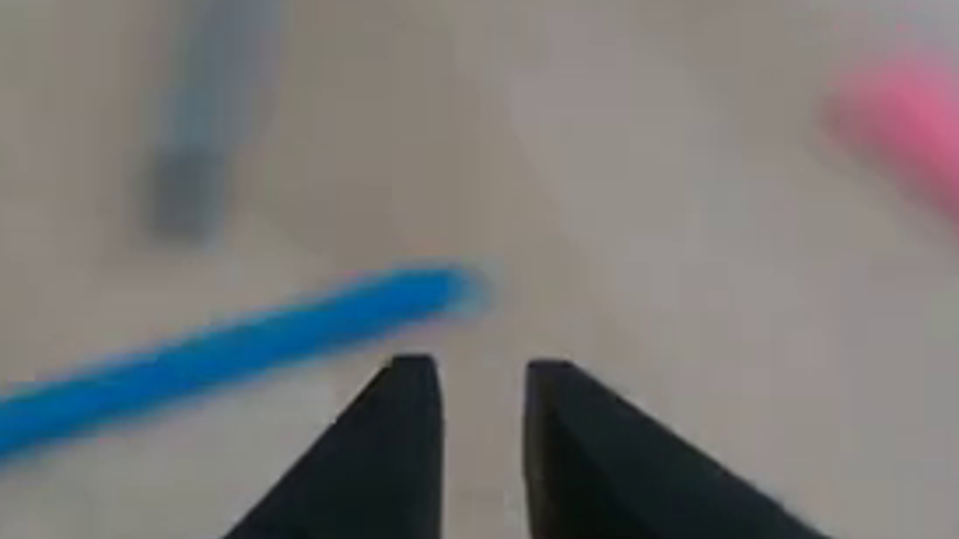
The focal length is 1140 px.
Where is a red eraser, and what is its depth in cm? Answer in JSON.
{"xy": [908, 110], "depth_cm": 22.9}
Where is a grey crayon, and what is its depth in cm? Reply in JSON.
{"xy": [232, 1], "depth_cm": 20.4}
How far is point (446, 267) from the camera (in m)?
0.191
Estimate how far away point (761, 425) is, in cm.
19.3
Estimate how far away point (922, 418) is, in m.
0.201
